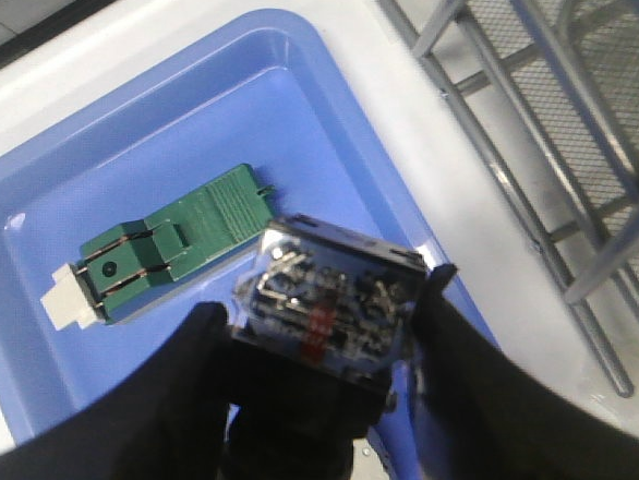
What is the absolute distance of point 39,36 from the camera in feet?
1.14

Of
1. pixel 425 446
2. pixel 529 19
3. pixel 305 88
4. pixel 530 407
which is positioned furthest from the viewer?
pixel 305 88

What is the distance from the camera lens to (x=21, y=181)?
32.2cm

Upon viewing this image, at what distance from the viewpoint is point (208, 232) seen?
0.977 feet

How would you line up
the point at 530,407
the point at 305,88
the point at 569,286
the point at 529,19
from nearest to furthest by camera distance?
the point at 530,407, the point at 529,19, the point at 569,286, the point at 305,88

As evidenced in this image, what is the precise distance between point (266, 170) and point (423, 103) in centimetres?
10.5

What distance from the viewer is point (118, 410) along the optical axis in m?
0.08

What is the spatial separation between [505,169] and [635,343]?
120 mm

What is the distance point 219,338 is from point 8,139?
0.32 m

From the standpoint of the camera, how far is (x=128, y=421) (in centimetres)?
7.3

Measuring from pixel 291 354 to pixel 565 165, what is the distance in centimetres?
18.1

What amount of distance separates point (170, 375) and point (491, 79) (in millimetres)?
223

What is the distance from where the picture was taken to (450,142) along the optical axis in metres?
0.32

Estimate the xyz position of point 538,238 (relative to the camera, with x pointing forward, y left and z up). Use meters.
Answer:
(0.293, -0.119, 0.001)

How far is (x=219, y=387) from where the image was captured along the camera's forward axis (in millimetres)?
106

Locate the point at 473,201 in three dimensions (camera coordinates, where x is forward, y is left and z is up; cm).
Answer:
(31.7, -9.1, 2.3)

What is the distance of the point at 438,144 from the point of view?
0.32m

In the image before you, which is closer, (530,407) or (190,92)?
(530,407)

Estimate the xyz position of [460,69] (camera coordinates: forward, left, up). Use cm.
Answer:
(31.1, -8.3, 10.0)

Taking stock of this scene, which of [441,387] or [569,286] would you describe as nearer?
[441,387]

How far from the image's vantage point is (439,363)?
0.09 m

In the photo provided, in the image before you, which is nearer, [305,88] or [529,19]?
[529,19]

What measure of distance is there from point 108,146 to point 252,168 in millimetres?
94
